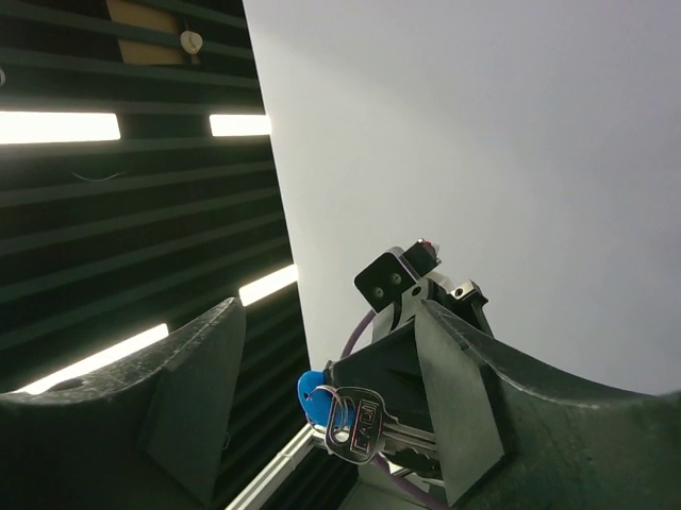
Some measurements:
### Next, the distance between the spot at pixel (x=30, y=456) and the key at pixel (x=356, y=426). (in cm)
about 14.1 centimetres

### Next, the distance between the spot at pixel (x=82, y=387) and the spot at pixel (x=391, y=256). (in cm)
about 25.6 centimetres

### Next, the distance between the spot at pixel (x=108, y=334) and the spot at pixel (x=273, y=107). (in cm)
about 251.4 centimetres

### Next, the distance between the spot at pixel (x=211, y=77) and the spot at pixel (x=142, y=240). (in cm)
about 125.3 centimetres

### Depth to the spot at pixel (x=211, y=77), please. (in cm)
about 296.2 centimetres

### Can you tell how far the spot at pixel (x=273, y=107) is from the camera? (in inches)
about 29.4 inches

